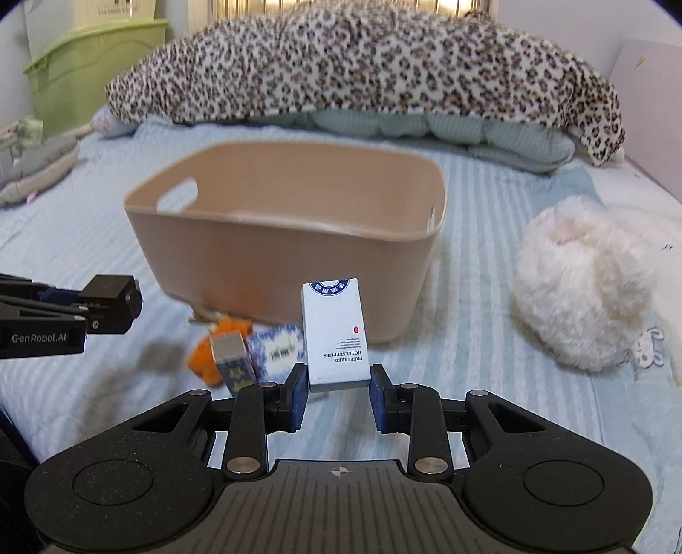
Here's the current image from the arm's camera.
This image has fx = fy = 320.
Q1. By how much does the camera's distance to the point at (472, 48) exceed its distance to the point at (273, 345) (mm)? A rough figure will do.
A1. roughly 242 millimetres

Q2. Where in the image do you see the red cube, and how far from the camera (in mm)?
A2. no red cube visible

Q3. For the point at (256, 204) and the point at (555, 102), whose distance to the camera is larger?
A3. the point at (555, 102)

Q4. How far away from the viewer does the blue-and-white patterned box seen at (276, 349) sit (mm)? A rough figure will do.
A4. roughly 248 millimetres

Q5. Point to a white fluffy plush.
A5. (584, 293)

Q6. Where in the image can you see a leopard-print blanket?
A6. (362, 64)

